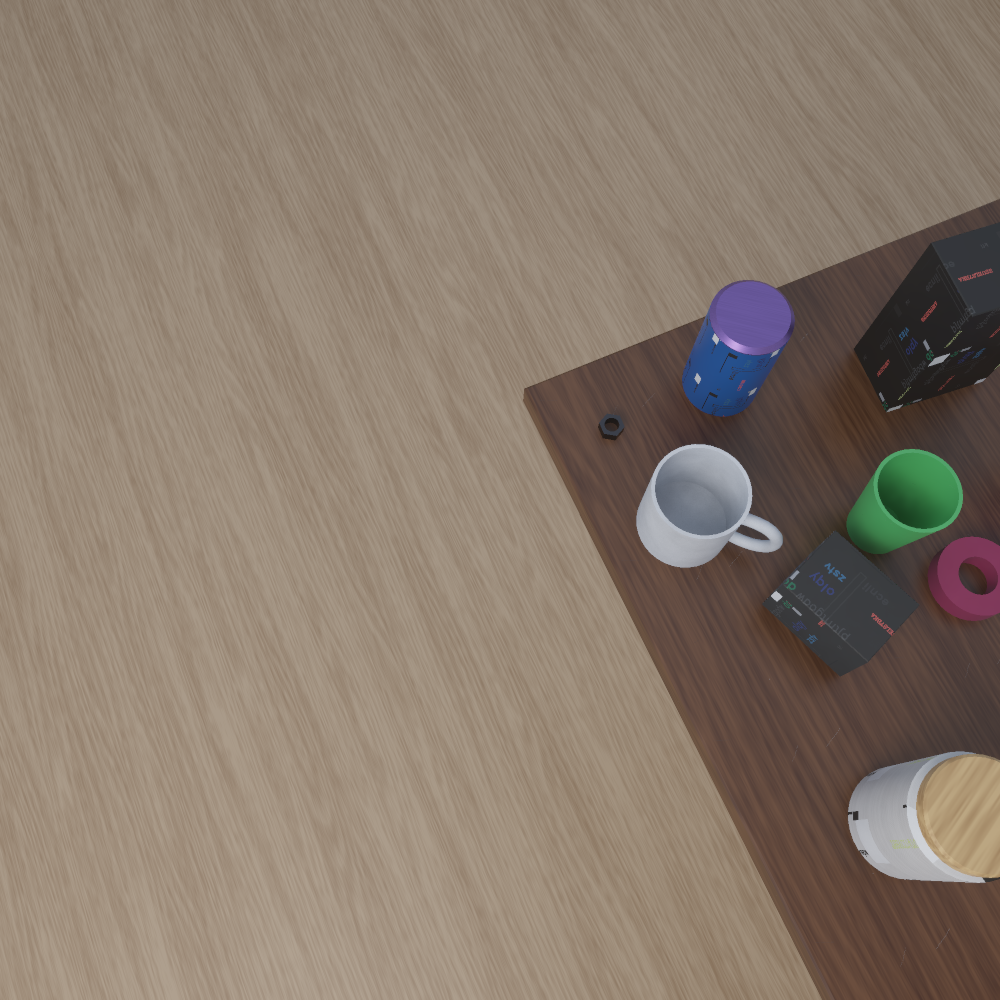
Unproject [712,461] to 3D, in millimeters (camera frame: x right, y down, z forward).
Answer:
(169, -31, 806)

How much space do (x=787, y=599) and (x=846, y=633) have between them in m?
0.050

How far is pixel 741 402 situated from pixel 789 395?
0.206ft

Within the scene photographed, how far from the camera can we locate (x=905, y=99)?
6.962 ft

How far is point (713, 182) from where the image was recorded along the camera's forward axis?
6.702 ft

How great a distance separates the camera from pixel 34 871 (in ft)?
5.198

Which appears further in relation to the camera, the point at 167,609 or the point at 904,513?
the point at 167,609

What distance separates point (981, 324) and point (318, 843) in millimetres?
1266

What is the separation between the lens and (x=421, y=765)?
1.649 metres

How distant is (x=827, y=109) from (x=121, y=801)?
189.4 cm

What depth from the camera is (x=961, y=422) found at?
0.885 meters

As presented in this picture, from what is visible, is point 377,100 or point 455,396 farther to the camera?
point 377,100

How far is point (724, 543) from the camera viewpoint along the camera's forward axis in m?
0.800

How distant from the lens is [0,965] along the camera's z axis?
153.9 cm

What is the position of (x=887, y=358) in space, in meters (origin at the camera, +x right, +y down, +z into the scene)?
(0.328, -0.120, 0.857)

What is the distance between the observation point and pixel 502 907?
157.9cm

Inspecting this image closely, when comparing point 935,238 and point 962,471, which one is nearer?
point 962,471
